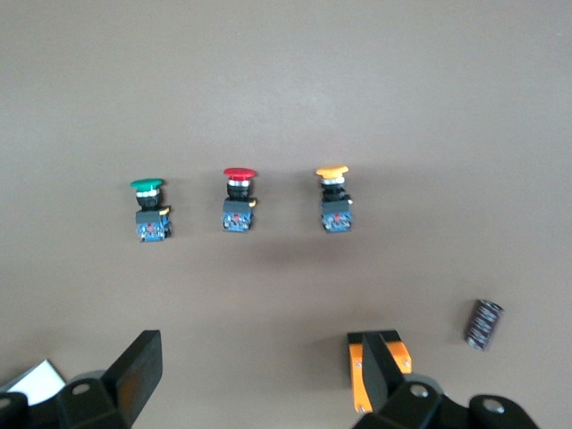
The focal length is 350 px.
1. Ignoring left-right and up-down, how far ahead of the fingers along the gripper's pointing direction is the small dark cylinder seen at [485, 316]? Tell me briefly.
Something like 0.278 metres.
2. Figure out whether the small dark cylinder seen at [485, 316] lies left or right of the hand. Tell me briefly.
It's right for the small dark cylinder seen at [485, 316].
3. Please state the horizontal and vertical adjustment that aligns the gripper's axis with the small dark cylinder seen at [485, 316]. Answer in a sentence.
It's 0.275 metres to the right and 0.107 metres down in the gripper's frame.
